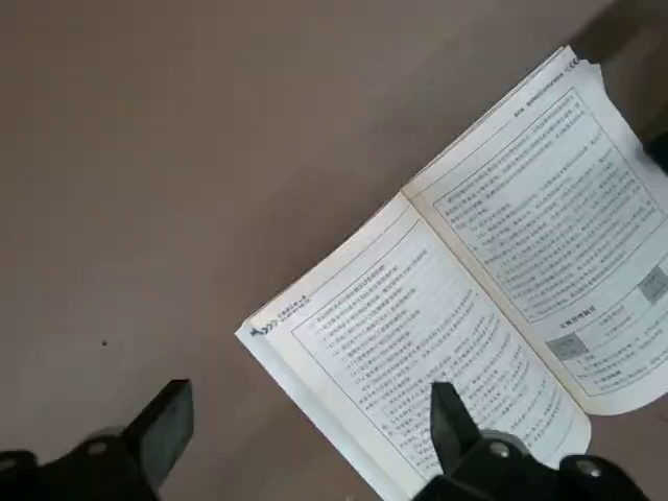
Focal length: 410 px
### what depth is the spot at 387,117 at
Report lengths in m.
Its depth is about 0.302 m.

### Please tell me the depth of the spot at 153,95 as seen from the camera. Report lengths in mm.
That's 286 mm.

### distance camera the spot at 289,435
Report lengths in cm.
About 31.2 cm from the camera.

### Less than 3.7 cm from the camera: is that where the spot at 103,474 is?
No

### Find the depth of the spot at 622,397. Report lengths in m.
Its depth is about 0.298 m.

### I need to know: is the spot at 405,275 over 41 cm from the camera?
No

